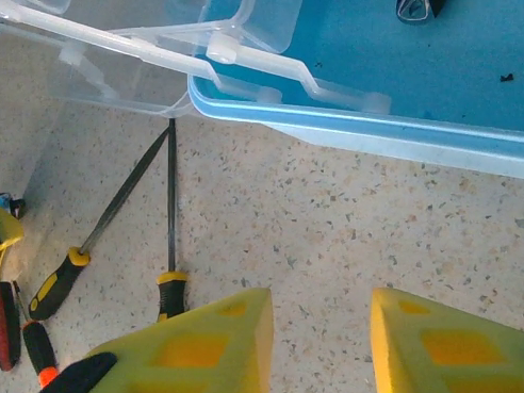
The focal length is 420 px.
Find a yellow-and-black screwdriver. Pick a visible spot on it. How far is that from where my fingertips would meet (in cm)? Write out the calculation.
Where the fingertips would meet: pixel (320, 310), depth: about 9.3 cm
Yellow-and-black screwdriver: pixel (55, 287), depth: about 29.4 cm
Forward = object depth - fingertip depth = 29.4 - 9.3 = 20.1 cm
Right of the fingertips: about -18.6 cm
Down from the fingertips: about 5.9 cm
Straight-line distance = sqrt(forward^2 + right^2 + down^2) = sqrt(20.1^2 + (-18.6)^2 + 5.9^2) = 28.0 cm
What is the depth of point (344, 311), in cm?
18.4
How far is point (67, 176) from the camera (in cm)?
34.7
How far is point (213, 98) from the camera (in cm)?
15.9
